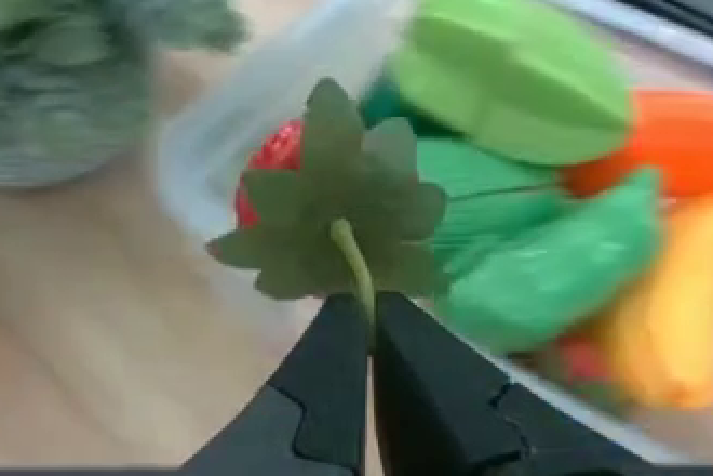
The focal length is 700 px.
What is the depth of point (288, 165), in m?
0.125
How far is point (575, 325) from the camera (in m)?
0.194
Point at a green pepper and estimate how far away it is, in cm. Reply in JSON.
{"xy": [539, 280], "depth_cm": 18.2}
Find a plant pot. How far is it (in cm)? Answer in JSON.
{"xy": [20, 128], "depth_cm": 18.6}
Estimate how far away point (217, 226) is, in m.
0.161
